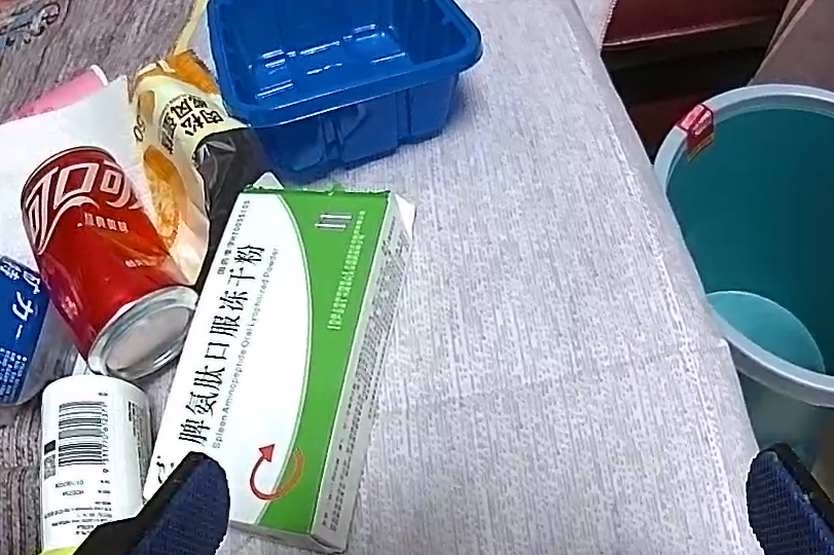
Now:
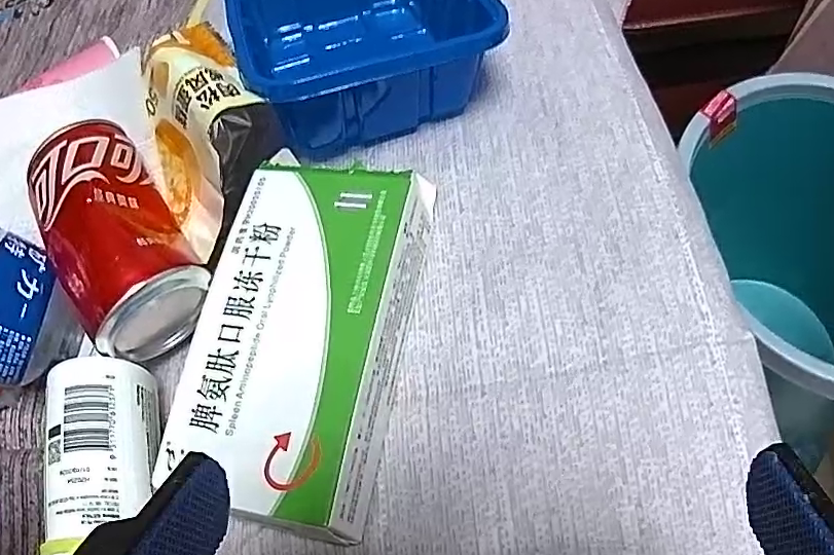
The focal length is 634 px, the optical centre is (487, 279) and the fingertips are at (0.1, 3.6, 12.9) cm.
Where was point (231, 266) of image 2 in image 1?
[217, 286]
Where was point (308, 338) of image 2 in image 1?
[290, 354]
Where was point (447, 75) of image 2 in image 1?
[425, 97]
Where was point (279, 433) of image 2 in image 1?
[263, 444]
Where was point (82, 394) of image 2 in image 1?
[76, 410]
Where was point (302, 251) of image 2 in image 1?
[285, 271]
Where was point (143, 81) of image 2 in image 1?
[130, 109]
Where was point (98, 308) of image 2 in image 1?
[90, 328]
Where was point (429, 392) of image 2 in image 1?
[409, 404]
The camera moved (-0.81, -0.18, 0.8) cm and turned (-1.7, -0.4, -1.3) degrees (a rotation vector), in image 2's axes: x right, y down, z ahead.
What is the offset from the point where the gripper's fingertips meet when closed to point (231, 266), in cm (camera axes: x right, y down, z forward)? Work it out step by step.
Match in image 1: (217, 286)
Lens distortion: too large to triangulate
Depth ≈ 23.4 cm
Right of the camera ≈ -10.0 cm
Down from the camera ≈ -0.5 cm
From the fingertips = (right, down, depth) - fingertips = (-10.0, -0.5, 23.4) - (0.1, 3.6, 12.9) = (-10.1, -4.1, 10.5) cm
If I closed now, would that point be between the fingertips? no
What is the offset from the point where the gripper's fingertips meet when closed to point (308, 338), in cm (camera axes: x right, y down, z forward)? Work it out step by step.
Match in image 1: (290, 354)
Lens distortion: too large to triangulate
Depth ≈ 21.5 cm
Right of the camera ≈ -6.3 cm
Down from the camera ≈ 2.1 cm
From the fingertips = (right, down, depth) - fingertips = (-6.3, 2.1, 21.5) - (0.1, 3.6, 12.9) = (-6.4, -1.5, 8.6) cm
If I closed now, would that point be between the fingertips? no
